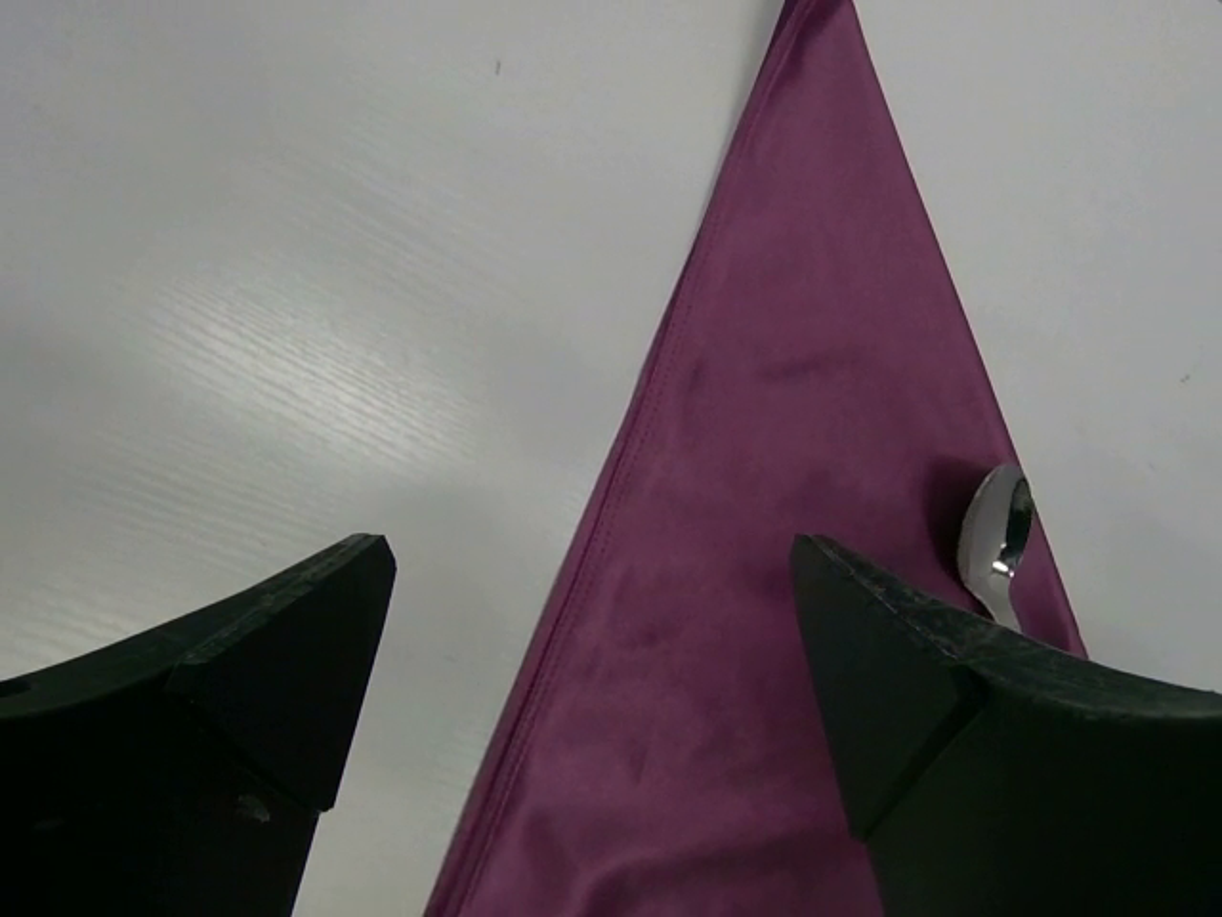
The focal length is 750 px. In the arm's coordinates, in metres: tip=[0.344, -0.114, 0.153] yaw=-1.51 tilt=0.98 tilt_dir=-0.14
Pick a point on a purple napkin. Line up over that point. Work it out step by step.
Purple napkin: at (812, 396)
Going straight down, the gripper lands at: (497, 535)
Gap right in the picture ≈ 0.134 m
Gap up in the picture ≈ 0.058 m
Picture right, in the arm's axes = (cos(yaw), sin(yaw)) = (cos(-1.51), sin(-1.51)) = (0.061, -0.998)
Picture up, in the arm's axes = (-sin(yaw), cos(yaw)) = (0.998, 0.061)
Move = gap right × picture right + gap up × picture up = 0.134 × (0.061, -0.998) + 0.058 × (0.998, 0.061) = (0.066, -0.130) m
Goal = tip + move = (0.344, -0.114) + (0.066, -0.130) = (0.410, -0.244) m
Length of the move = √(0.066² + (-0.130)²) = 0.146 m
Already lined up (within 0.02 m)? 0.146 ≥ 0.02, so no
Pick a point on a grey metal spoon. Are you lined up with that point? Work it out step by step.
Grey metal spoon: at (999, 516)
Going straight down, the gripper lands at: (497, 535)
Gap right in the picture ≈ 0.213 m
Gap up in the picture ≈ 0.005 m
Picture right, in the arm's axes = (cos(yaw), sin(yaw)) = (cos(-1.51), sin(-1.51)) = (0.061, -0.998)
Picture up, in the arm's axes = (-sin(yaw), cos(yaw)) = (0.998, 0.061)
Move = gap right × picture right + gap up × picture up = 0.213 × (0.061, -0.998) + 0.005 × (0.998, 0.061) = (0.018, -0.212) m
Goal = tip + move = (0.344, -0.114) + (0.018, -0.212) = (0.362, -0.326) m
Length of the move = √(0.018² + (-0.212)²) = 0.213 m
Lined up (within 0.02 m)? 0.213 ≥ 0.02, so no
